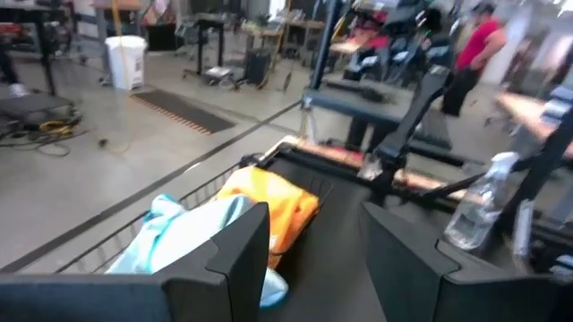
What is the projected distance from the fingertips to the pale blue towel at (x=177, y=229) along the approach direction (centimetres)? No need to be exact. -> 27
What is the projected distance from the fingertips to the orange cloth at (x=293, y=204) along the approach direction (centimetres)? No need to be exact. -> 39
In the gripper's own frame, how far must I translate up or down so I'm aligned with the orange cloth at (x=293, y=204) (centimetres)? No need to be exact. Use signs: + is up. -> -20
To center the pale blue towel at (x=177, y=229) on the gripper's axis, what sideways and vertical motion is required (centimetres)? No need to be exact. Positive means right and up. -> -17, -18
